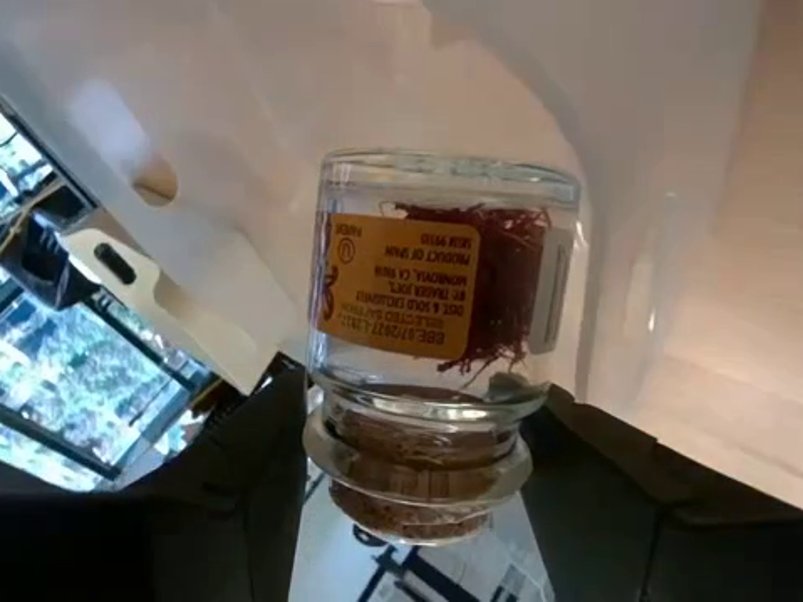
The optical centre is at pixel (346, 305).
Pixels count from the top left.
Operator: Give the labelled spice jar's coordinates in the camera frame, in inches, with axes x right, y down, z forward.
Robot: 0.5, -0.4, 2.7
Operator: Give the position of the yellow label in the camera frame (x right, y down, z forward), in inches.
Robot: 0.3, -0.2, 2.8
